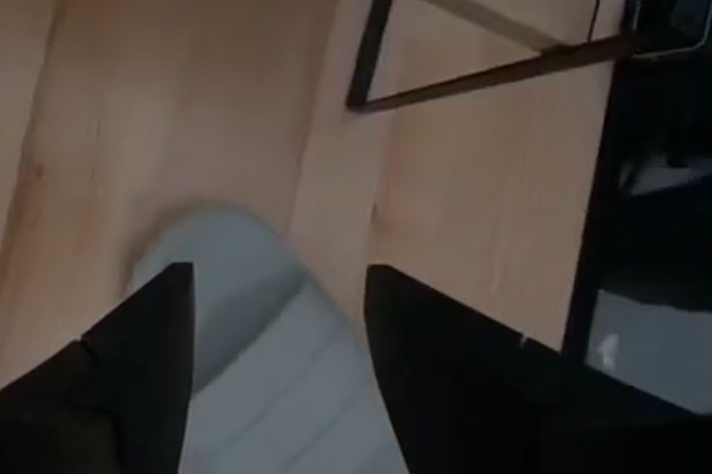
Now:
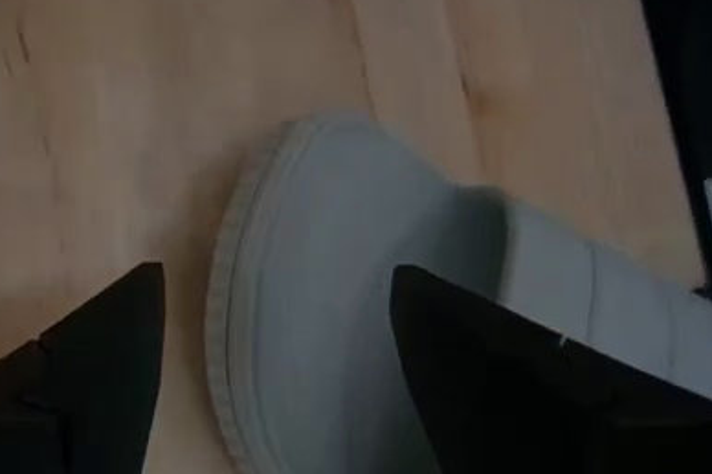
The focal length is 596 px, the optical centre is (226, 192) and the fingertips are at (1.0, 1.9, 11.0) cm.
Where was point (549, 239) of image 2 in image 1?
[308, 325]
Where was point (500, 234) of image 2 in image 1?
[283, 311]
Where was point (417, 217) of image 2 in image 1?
[258, 285]
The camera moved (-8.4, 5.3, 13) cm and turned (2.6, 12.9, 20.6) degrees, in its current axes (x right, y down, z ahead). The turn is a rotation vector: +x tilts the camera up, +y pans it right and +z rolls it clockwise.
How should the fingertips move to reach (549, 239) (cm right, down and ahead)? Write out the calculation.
Same point in image 1: (308, 325)
Lens distortion: small
Corrected for the turn = (308, 325) rotated by (-2.6, -12.9, -20.6) degrees = (222, 338)
Parallax in x = 222 - 549 = -327 px
Pixels from centre = 222 - 226 = -4 px
Depth = (focal length · move right - pixels from centre · move ahead) / parallax = (596 · (-8.4) - (-4) · 13) / (-327) = (-5006.4 - (-52)) / (-327) = -4954.4 / (-327) = 15.2 cm
Right of the camera = (x - centre x) · depth / focal length = (549 - 226) · 15.2 / 596 = 8.2 cm
Down from the camera = (y - centre y) · depth / focal length = (239 - 192) · 15.2 / 596 = 1.2 cm
From the fingertips = (right, down, depth) - fingertips = (8.2, 1.2, 15.2) - (1.0, 1.9, 11.0) = (7.2, -0.7, 4.2) cm
Between the fingers? no
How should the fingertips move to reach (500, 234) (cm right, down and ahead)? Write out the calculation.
Same point in image 1: (283, 311)
Lens distortion: small
Corrected for the turn = (283, 311) rotated by (-2.6, -12.9, -20.6) degrees = (195, 334)
Parallax in x = 195 - 500 = -305 px
Pixels from centre = 195 - 226 = -31 px
Depth = (focal length · move right - pixels from centre · move ahead) / parallax = (596 · (-8.4) - (-31) · 13) / (-305) = (-5006.4 - (-403)) / (-305) = -4603.4 / (-305) = 15.1 cm
Right of the camera = (x - centre x) · depth / focal length = (500 - 226) · 15.1 / 596 = 6.9 cm
Down from the camera = (y - centre y) · depth / focal length = (234 - 192) · 15.1 / 596 = 1.1 cm
From the fingertips = (right, down, depth) - fingertips = (6.9, 1.1, 15.1) - (1.0, 1.9, 11.0) = (5.9, -0.8, 4.1) cm
Between the fingers? no
